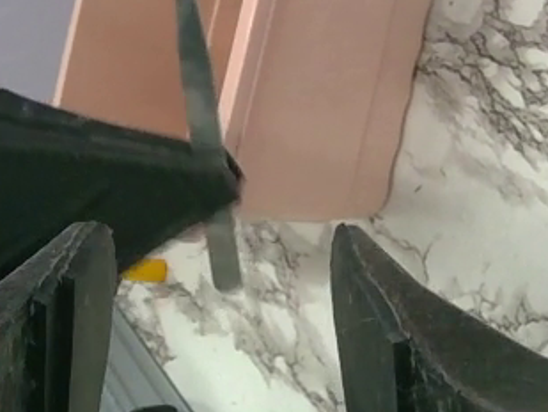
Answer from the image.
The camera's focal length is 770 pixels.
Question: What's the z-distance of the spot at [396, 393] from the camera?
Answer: About 0.083 m

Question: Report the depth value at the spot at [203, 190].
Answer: About 0.219 m

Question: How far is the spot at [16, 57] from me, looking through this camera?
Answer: About 0.623 m

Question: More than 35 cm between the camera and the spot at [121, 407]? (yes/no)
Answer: Yes

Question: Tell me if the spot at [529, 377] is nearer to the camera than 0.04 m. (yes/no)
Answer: No

